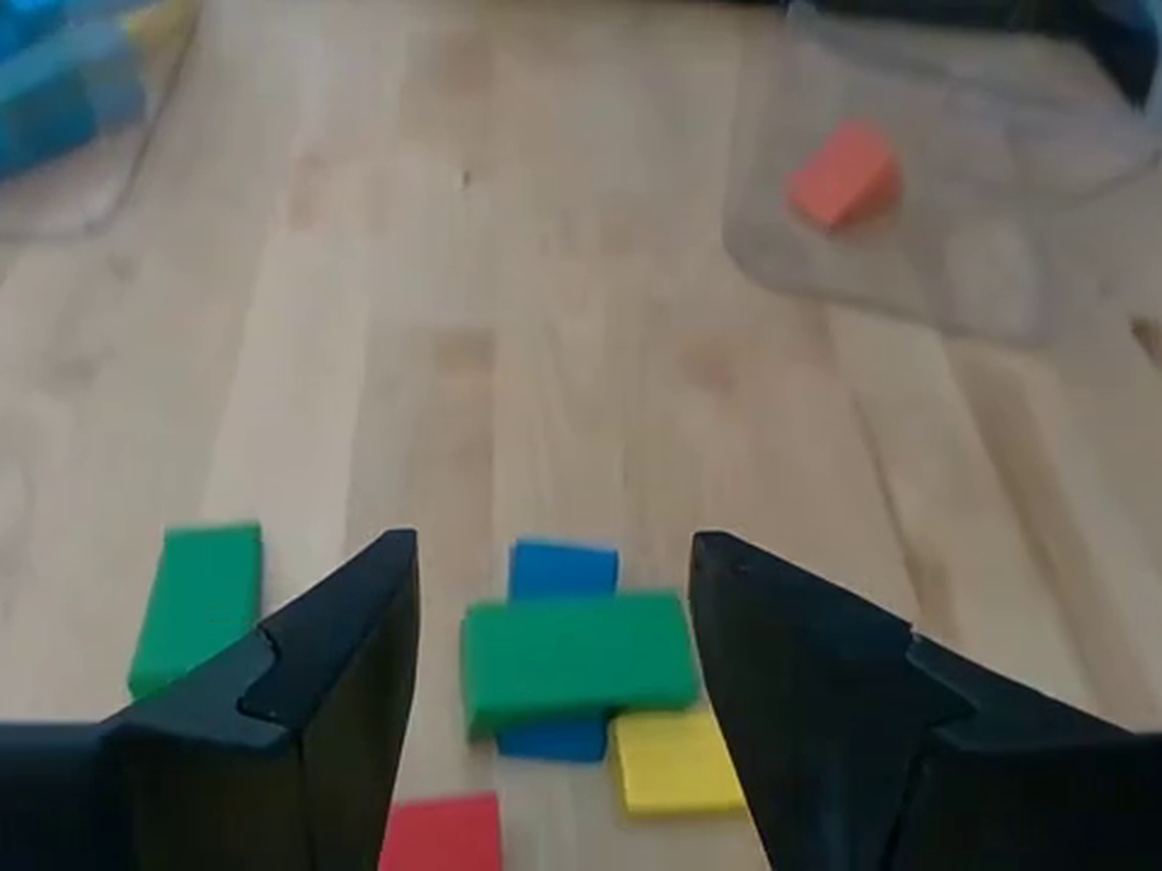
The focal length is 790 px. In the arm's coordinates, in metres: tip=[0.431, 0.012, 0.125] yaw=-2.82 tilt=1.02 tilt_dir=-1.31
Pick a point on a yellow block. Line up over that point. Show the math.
Yellow block: pixel (666, 746)
Where the gripper would land: (485, 784)
Error right in the picture ~ 0.049 m
Error up in the picture ~ 0.013 m
Picture right, in the arm's axes = (cos(yaw), sin(yaw)) = (cos(-2.82), sin(-2.82)) = (-0.949, -0.316)
Picture up, in the arm's axes = (-sin(yaw), cos(yaw)) = (0.316, -0.949)
Move = error right * picture right + error up * picture up = 0.049 * (-0.949, -0.316) + 0.013 * (0.316, -0.949) = (-0.042, -0.028) m
Goal = tip + move = (0.431, 0.012) + (-0.042, -0.028) = (0.389, -0.016) m
Length of the move = sqrt((-0.042)**2 + (-0.028)**2) = 0.050 m
Lined up before the move (within 0.02 m)? 0.050 >= 0.02, so no
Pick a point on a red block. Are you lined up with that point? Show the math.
Red block: pixel (441, 833)
Where the gripper would land: (485, 784)
Error right in the picture ~ -0.011 m
Error up in the picture ~ -0.010 m
Picture right, in the arm's axes = (cos(yaw), sin(yaw)) = (cos(-2.82), sin(-2.82)) = (-0.949, -0.316)
Picture up, in the arm's axes = (-sin(yaw), cos(yaw)) = (0.316, -0.949)
Move = error right * picture right + error up * picture up = -0.011 * (-0.949, -0.316) + (-0.010) * (0.316, -0.949) = (0.007, 0.013) m
Goal = tip + move = (0.431, 0.012) + (0.007, 0.013) = (0.438, 0.025) m
Length of the move = sqrt(0.007**2 + 0.013**2) = 0.015 m
Lined up (within 0.02 m)? 0.015 < 0.02, so yes
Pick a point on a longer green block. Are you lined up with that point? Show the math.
Longer green block: pixel (565, 656)
Where the gripper would land: (485, 784)
Error right in the picture ~ 0.020 m
Error up in the picture ~ 0.031 m
Picture right, in the arm's axes = (cos(yaw), sin(yaw)) = (cos(-2.82), sin(-2.82)) = (-0.949, -0.316)
Picture up, in the arm's axes = (-sin(yaw), cos(yaw)) = (0.316, -0.949)
Move = error right * picture right + error up * picture up = 0.020 * (-0.949, -0.316) + 0.031 * (0.316, -0.949) = (-0.009, -0.036) m
Goal = tip + move = (0.431, 0.012) + (-0.009, -0.036) = (0.422, -0.024) m
Length of the move = sqrt((-0.009)**2 + (-0.036)**2) = 0.037 m
Lined up (within 0.02 m)? 0.037 >= 0.02, so no
